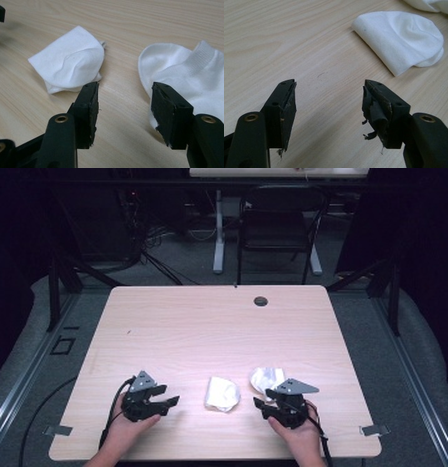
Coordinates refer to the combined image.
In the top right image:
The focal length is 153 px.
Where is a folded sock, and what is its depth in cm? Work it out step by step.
Location: (402, 39)
Edge pixels: (380, 11), (428, 66)
Apparent span = √((428 − 380)² + (66 − 11)²) = 73 px
True span ≈ 8.7 cm
Distance = focal length × true span / apparent span = 153 × 8.7 / 73 = 18.2 cm
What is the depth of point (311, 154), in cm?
11.5
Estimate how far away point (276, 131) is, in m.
0.07
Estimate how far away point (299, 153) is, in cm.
11.5
